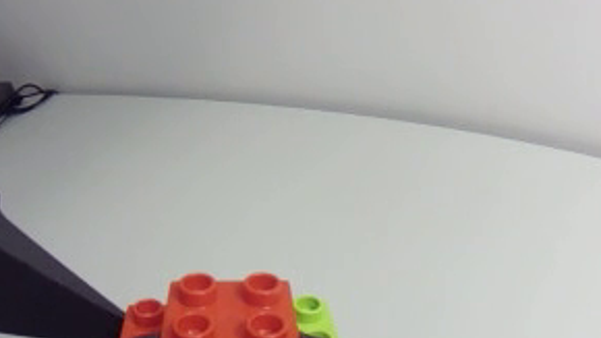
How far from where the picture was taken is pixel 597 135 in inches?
21.66

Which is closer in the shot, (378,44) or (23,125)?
(378,44)

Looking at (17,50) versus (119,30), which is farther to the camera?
(17,50)

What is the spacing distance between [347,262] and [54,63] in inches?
30.81

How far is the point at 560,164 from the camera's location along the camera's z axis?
1.768 ft

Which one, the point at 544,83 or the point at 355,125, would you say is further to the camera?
the point at 355,125

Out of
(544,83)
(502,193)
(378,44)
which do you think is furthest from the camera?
(378,44)

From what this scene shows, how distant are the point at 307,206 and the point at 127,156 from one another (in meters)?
0.305

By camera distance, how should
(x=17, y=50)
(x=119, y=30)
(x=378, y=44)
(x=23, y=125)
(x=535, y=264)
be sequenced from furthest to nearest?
(x=17, y=50) > (x=23, y=125) > (x=119, y=30) > (x=378, y=44) > (x=535, y=264)

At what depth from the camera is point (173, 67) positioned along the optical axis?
30.80 inches

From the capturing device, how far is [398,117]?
67.2cm

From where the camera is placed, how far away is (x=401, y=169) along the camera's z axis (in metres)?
0.564

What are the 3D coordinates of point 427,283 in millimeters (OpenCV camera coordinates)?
(122, 104, 424)

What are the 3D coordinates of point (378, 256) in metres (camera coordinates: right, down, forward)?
(0.078, 0.085, 0.459)

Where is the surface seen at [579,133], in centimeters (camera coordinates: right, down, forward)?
(38.1, -5.7, 56.2)

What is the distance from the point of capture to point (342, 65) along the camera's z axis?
2.161ft

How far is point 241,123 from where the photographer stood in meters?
0.695

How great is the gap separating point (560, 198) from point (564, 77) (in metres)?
0.158

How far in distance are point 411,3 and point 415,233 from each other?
289 millimetres

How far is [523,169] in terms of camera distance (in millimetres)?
540

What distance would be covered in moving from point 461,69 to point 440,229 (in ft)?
0.764

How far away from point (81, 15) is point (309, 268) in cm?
65.7

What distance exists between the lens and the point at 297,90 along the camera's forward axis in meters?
0.716
